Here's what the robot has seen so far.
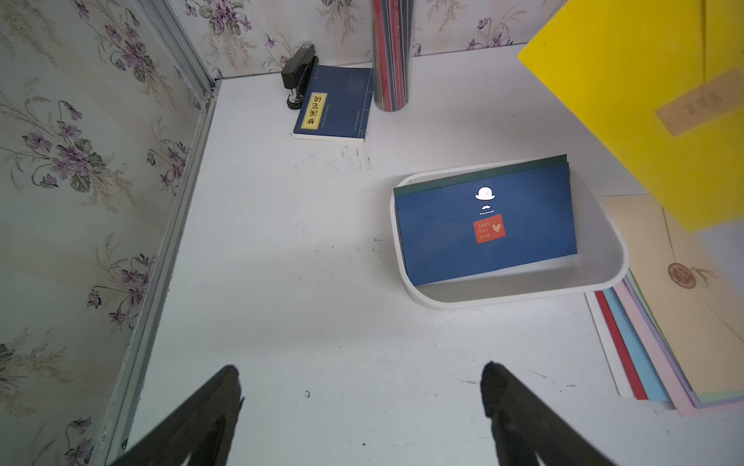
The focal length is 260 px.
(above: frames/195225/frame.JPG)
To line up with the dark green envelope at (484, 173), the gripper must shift right.
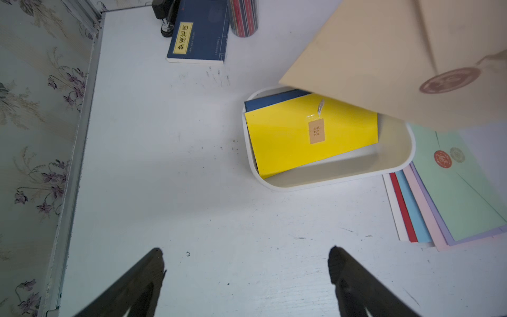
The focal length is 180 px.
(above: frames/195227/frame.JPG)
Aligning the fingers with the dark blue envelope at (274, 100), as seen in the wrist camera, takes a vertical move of 37 mm up.
